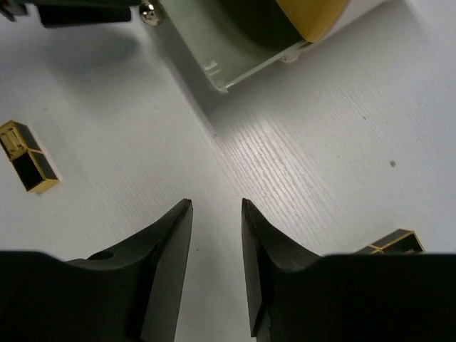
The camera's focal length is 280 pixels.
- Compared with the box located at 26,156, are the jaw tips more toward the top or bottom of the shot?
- bottom
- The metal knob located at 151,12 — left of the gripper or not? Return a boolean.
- true
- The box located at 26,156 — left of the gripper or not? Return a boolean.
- true
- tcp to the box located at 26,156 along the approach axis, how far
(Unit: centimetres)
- 10.7 centimetres
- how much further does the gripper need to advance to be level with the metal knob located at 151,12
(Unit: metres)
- 0.182 metres
